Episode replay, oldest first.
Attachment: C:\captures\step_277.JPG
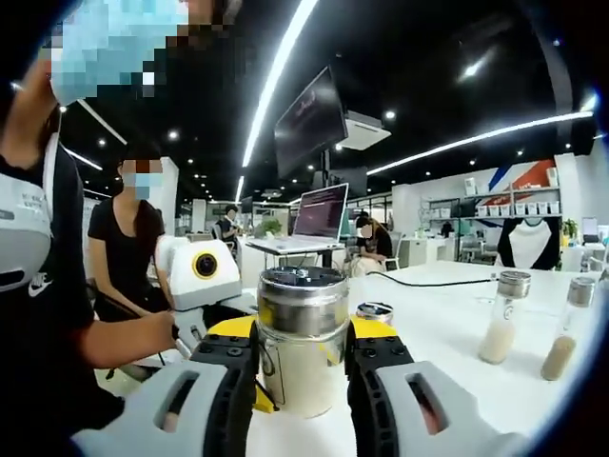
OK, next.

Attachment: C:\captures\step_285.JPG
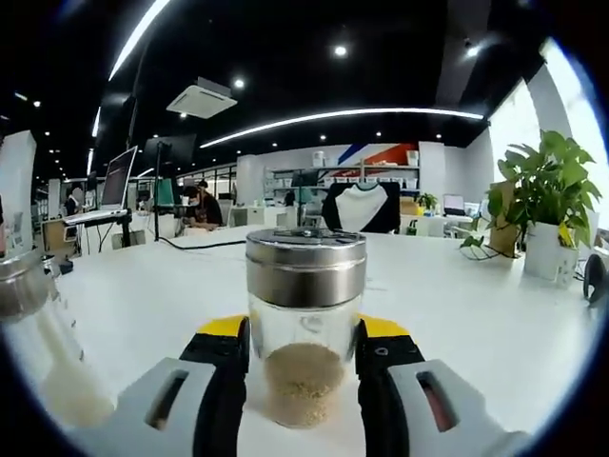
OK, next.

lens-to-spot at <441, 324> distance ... 0.6 ft
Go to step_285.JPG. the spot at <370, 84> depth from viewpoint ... 8.8 ft
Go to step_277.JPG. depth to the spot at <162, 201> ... 12.6 ft
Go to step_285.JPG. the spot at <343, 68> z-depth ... 7.6 ft
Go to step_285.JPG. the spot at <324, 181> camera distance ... 17.5 ft
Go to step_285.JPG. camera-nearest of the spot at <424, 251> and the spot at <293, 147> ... the spot at <424, 251>
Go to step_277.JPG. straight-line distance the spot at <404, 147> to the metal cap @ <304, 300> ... 16.0 ft
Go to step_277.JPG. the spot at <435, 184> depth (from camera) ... 15.8 ft
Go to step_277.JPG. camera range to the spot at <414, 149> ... 13.0 ft
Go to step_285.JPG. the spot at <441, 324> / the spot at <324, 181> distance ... 17.5 ft
